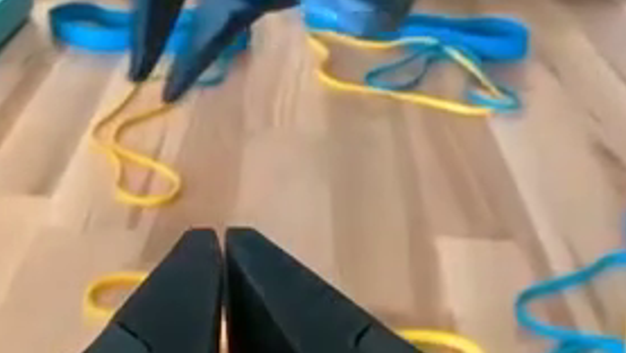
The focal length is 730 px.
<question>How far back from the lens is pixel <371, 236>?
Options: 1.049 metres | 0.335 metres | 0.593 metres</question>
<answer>0.335 metres</answer>
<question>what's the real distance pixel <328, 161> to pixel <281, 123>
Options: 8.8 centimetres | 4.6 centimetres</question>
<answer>4.6 centimetres</answer>
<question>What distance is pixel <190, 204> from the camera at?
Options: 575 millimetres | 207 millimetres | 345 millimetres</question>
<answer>345 millimetres</answer>
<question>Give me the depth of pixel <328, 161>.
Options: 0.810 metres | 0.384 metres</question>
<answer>0.384 metres</answer>
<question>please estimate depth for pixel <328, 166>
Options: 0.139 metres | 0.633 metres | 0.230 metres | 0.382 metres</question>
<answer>0.382 metres</answer>
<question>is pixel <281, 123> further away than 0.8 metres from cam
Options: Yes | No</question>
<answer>No</answer>
